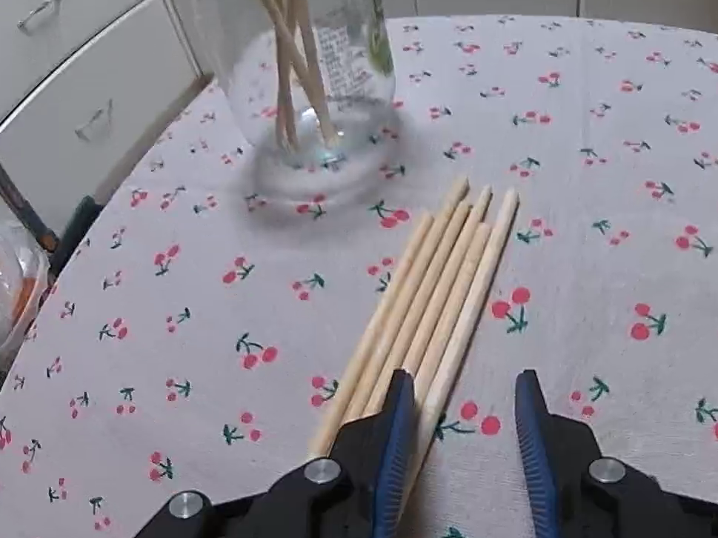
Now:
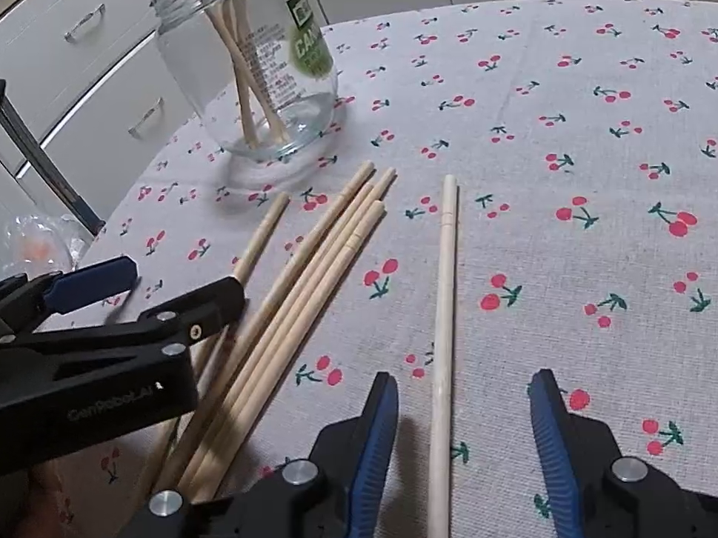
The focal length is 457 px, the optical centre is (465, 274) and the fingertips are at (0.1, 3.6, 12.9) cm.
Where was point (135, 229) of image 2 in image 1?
[133, 241]
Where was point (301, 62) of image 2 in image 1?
[374, 55]
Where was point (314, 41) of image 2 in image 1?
[384, 33]
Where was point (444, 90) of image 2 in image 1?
[510, 104]
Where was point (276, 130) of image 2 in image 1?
[325, 131]
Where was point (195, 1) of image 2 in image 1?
out of view
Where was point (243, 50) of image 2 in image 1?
[296, 33]
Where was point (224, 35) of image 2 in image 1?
[274, 13]
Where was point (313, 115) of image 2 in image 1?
[360, 118]
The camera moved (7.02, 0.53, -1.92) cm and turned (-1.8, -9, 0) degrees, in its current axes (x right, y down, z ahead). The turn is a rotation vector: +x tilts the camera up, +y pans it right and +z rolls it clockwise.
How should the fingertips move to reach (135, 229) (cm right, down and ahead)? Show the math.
Same point in image 1: (133, 241)
Lens distortion: too large to triangulate
Depth ≈ 23.3 cm
Right of the camera ≈ -20.9 cm
Down from the camera ≈ -2.9 cm
Offset = (right, down, depth) − fingertips = (-20.9, -2.9, 23.3) − (0.1, 3.6, 12.9) = (-21.0, -6.5, 10.4) cm
Is that point where the fingertips would close? no
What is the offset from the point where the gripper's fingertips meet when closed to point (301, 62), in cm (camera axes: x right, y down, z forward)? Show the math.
Same point in image 1: (374, 55)
Lens distortion: too large to triangulate
Depth ≈ 20.0 cm
Right of the camera ≈ -8.2 cm
Down from the camera ≈ -10.6 cm
Offset = (right, down, depth) − fingertips = (-8.2, -10.6, 20.0) − (0.1, 3.6, 12.9) = (-8.3, -14.2, 7.1) cm
Is that point where the fingertips would close? no
